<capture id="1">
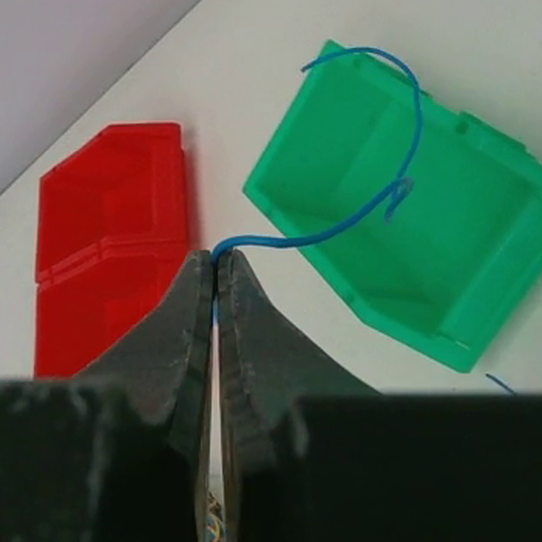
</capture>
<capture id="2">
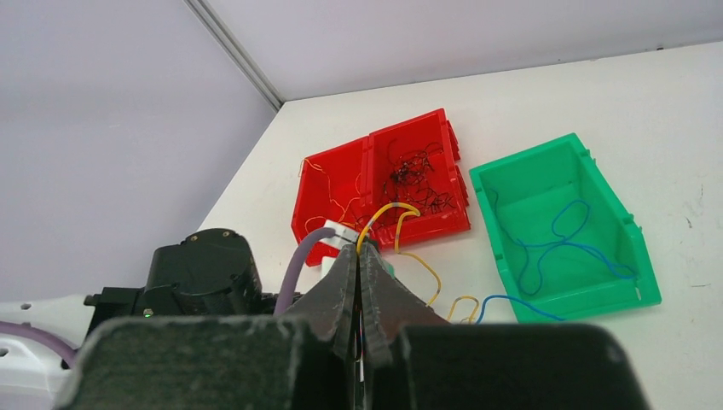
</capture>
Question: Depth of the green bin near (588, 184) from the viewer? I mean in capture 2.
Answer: About 376 mm.

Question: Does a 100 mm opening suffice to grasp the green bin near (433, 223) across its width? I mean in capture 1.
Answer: No.

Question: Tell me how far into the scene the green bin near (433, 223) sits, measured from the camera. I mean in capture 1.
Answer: About 434 mm.

